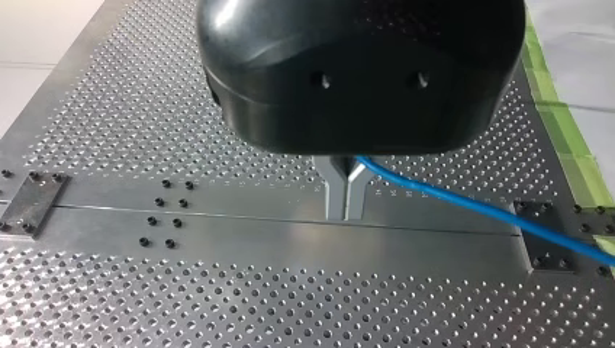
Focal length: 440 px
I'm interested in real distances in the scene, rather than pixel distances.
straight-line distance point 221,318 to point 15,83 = 54.9 cm
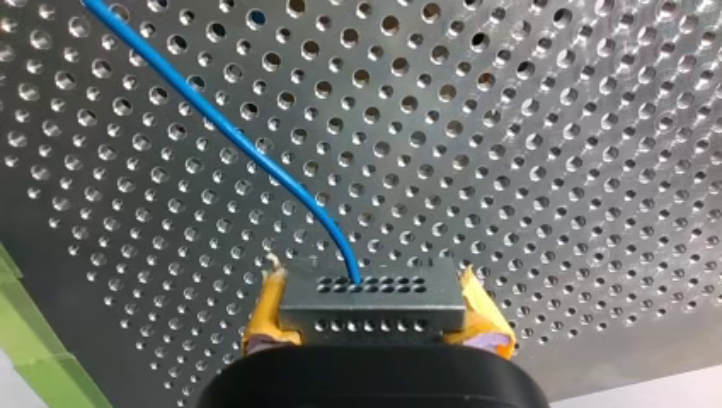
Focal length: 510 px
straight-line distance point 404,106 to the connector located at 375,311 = 17.7 cm
